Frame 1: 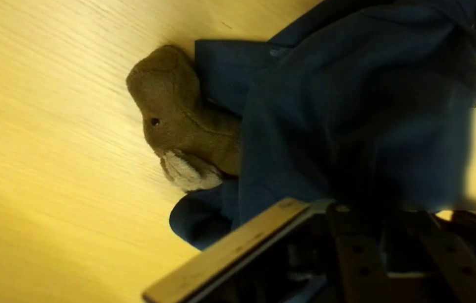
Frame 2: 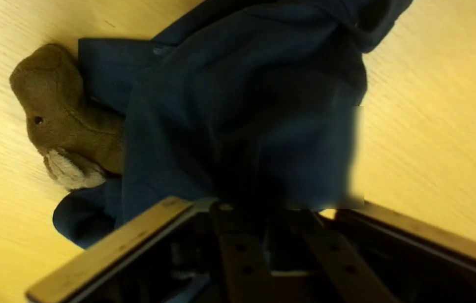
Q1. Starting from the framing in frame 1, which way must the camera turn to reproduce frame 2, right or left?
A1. right

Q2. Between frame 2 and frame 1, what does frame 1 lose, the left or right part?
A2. right

